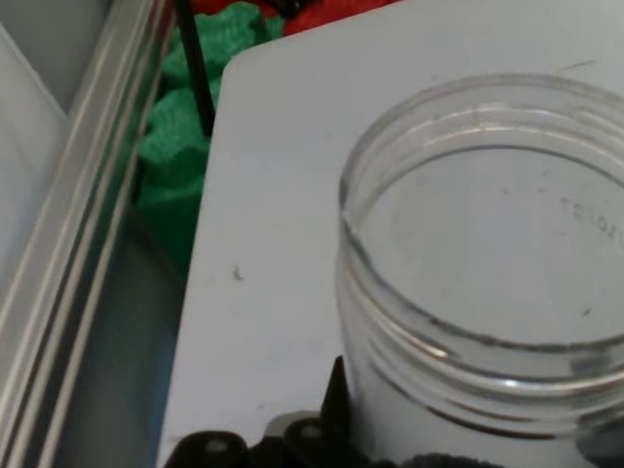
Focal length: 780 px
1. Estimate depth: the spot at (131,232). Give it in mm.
About 861 millimetres.
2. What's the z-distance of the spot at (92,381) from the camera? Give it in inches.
Close to 29.5 inches.
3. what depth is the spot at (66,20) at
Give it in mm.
Roughly 891 millimetres from the viewpoint.
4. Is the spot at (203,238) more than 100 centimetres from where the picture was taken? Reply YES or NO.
NO
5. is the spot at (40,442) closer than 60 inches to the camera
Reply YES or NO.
YES
